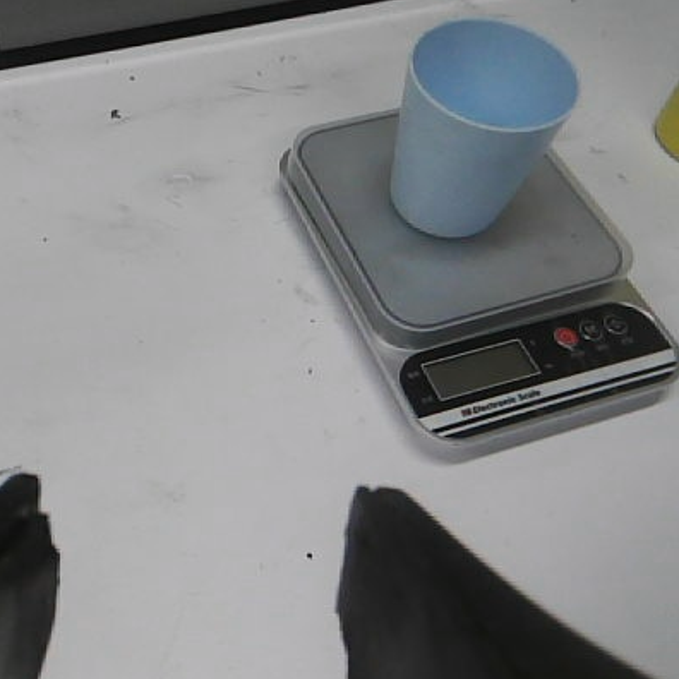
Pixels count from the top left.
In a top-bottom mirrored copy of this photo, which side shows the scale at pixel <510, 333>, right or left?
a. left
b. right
b. right
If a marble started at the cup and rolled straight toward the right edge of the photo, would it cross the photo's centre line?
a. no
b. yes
a. no
